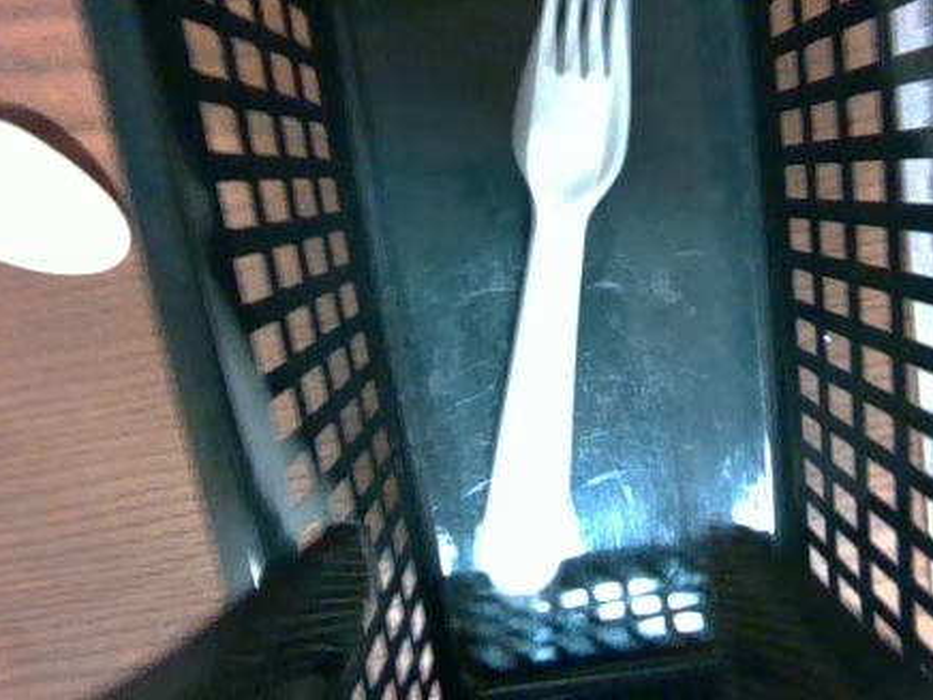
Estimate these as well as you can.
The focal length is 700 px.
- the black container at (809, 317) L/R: right
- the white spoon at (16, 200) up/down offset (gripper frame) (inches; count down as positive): -0.8
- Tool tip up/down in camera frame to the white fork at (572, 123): up
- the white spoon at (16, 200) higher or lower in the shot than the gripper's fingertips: higher
